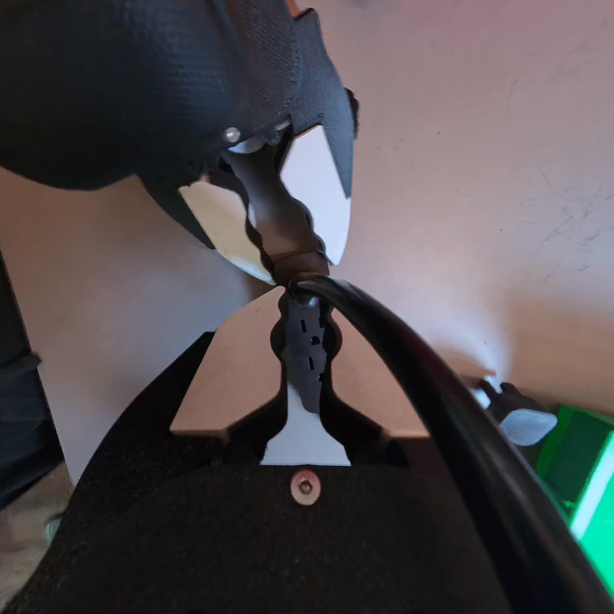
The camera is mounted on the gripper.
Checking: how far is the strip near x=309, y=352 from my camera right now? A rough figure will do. Depth: 19 cm.
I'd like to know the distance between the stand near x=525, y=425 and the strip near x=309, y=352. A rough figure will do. 15 cm
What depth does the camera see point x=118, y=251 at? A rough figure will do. About 20 cm.
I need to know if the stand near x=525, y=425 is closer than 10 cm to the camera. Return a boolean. False
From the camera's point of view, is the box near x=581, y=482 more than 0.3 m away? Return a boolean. False
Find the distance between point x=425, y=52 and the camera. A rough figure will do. Estimated at 18 cm.
